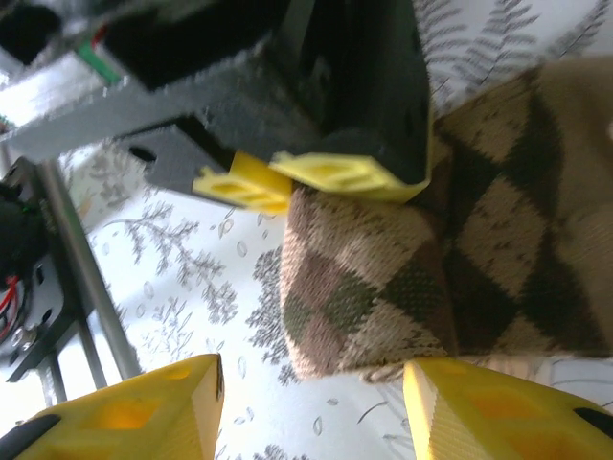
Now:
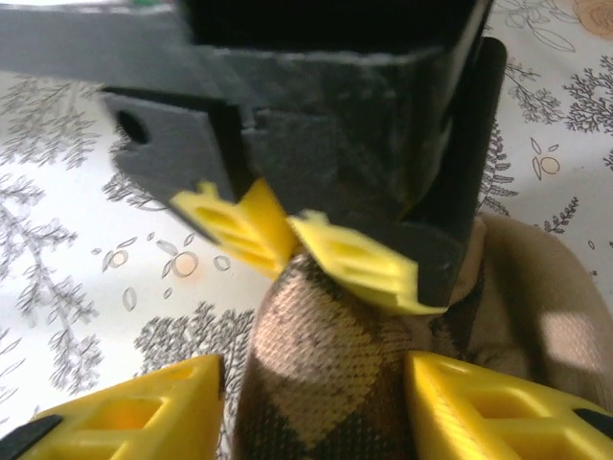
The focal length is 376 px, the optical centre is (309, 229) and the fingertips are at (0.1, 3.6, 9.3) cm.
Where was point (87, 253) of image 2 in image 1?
[208, 231]
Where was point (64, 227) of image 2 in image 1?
[190, 221]
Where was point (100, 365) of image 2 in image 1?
[236, 299]
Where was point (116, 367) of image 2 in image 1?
[246, 297]
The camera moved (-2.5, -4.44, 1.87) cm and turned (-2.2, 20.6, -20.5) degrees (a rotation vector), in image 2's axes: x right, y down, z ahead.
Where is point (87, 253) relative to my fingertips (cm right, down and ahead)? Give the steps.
In image 1: (208, 231)
Lens distortion: small
With the camera's turn undone = (208, 231) rotated by (2.2, -20.6, 20.5) degrees = (52, 146)
Shift in y = 146 − 253 = -107 px
Pixels from centre = 146 − 229 = -83 px
Depth = (focal length × move down − pixels from centre × move ahead) / shift = (376 × (-4.44) − (-83) × 1.87) / (-107) = (-1669.44 − (-155.21)) / (-107) = -1514.23 / (-107) = 14.2 cm
Right of the camera = (x − centre x) × depth / focal length = (87 − 309) × 14.2 / 376 = -8.4 cm
Down from the camera = (y − centre y) × depth / focal length = (253 − 229) × 14.2 / 376 = 0.9 cm
From the fingertips = (right, down, depth) − fingertips = (-8.4, 0.9, 14.2) − (0.1, 3.6, 9.3) = (-8.5, -2.7, 4.9) cm
Would the fingertips close on that exact spot? no
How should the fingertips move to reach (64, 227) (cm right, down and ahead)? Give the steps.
In image 1: (190, 221)
Lens distortion: small
With the camera's turn undone = (190, 221) rotated by (2.2, -20.6, 20.5) degrees = (33, 126)
Shift in y = 126 − 227 = -101 px
Pixels from centre = 126 − 229 = -103 px
Depth = (focal length × move down − pixels from centre × move ahead) / shift = (376 × (-4.44) − (-103) × 1.87) / (-101) = (-1669.44 − (-192.61)) / (-101) = -1476.83 / (-101) = 14.6 cm
Right of the camera = (x − centre x) × depth / focal length = (64 − 309) × 14.6 / 376 = -9.5 cm
Down from the camera = (y − centre y) × depth / focal length = (227 − 229) × 14.6 / 376 = -0.1 cm
From the fingertips = (right, down, depth) − fingertips = (-9.5, -0.1, 14.6) − (0.1, 3.6, 9.3) = (-9.6, -3.7, 5.3) cm
Would the fingertips close on that exact spot? no
